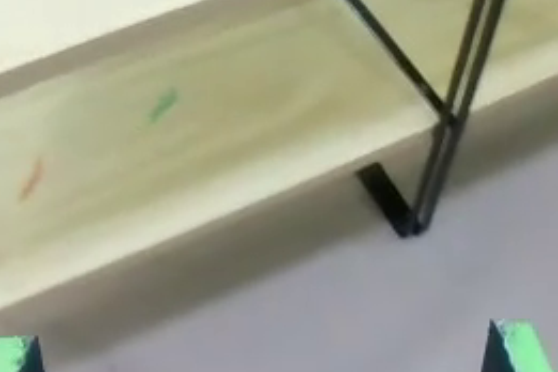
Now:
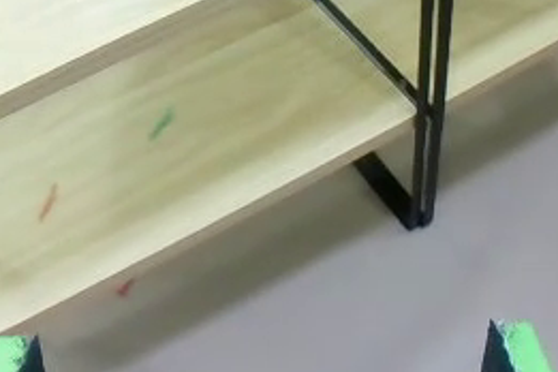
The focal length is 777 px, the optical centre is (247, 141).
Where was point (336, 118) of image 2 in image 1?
[353, 119]
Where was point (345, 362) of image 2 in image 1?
out of view
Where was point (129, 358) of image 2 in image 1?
[99, 347]
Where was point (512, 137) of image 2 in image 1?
[514, 152]
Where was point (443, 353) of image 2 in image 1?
out of view
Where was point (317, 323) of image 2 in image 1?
[302, 329]
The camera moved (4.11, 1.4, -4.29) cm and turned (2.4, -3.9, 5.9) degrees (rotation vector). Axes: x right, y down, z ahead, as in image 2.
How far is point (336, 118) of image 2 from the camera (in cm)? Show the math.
Match in image 1: (353, 119)
Lens distortion: small
With the camera's turn undone = (353, 119) rotated by (-2.4, 3.9, -5.9) degrees = (406, 138)
Disparity in x = 406 - 336 = 70 px
Pixels from centre = 406 - 247 = 159 px
Depth = (focal length · move right - pixels from centre · move ahead) / disparity = (777 · 4.11 - 159 · (-4.29)) / 70 = (3193.47 - (-682.11)) / 70 = 3875.58 / 70 = 55.4 cm
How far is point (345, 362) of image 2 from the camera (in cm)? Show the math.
Match in image 1: out of view, so can't triangulate
Estimated depth ≈ 60.5 cm
